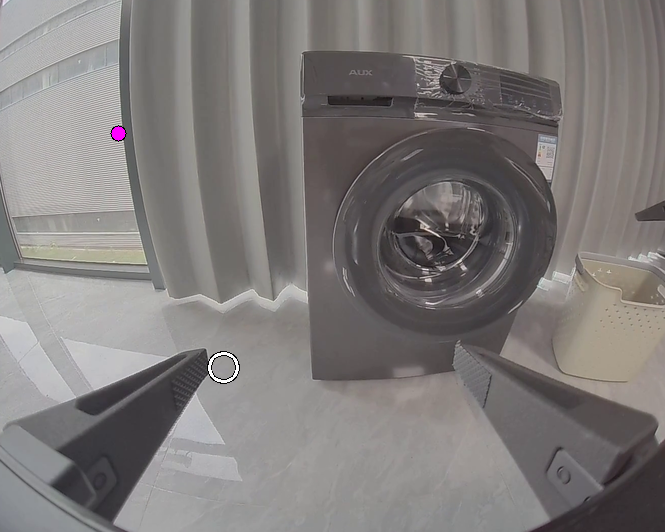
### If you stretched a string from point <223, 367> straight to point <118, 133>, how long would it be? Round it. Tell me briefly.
Roughly 46 inches.

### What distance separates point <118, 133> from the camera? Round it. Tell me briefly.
Somewhere near 36 inches.

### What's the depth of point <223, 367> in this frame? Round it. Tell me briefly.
I'd estimate 32 inches.

